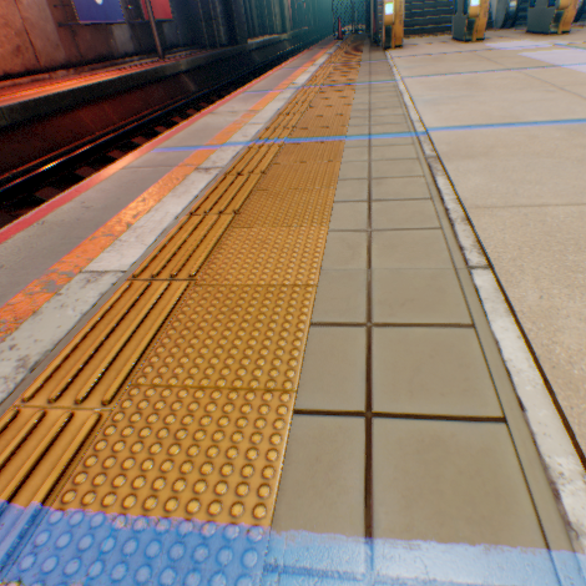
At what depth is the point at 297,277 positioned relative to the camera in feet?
5.17

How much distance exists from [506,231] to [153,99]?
41.5 ft

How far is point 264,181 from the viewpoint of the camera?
252 centimetres

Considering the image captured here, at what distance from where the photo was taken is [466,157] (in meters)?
2.42

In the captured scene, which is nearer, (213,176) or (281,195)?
(281,195)

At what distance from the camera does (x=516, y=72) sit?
4890 millimetres

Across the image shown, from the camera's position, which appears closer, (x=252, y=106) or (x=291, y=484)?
(x=291, y=484)

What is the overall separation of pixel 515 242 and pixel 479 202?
0.41m

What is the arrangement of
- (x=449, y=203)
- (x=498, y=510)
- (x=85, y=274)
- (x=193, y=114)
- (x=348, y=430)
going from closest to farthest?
(x=498, y=510), (x=348, y=430), (x=85, y=274), (x=449, y=203), (x=193, y=114)

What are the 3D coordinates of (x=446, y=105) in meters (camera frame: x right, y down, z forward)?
(1.53, -1.86, 3.71)

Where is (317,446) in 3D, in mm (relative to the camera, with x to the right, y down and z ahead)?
(62, 361, 988)

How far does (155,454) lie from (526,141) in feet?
9.36

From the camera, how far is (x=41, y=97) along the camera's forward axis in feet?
26.4

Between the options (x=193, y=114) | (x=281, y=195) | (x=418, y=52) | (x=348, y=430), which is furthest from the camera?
(x=193, y=114)

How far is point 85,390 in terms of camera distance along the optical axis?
1.21 meters

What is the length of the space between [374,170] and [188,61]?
14.6 meters

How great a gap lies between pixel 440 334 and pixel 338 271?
502 millimetres

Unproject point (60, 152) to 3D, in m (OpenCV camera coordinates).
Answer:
(-4.62, -2.83, 8.03)

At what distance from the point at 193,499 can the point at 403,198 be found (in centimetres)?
170

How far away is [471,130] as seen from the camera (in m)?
2.91

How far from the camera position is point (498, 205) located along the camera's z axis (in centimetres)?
184

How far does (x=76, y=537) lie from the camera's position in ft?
2.94

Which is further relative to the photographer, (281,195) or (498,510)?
(281,195)
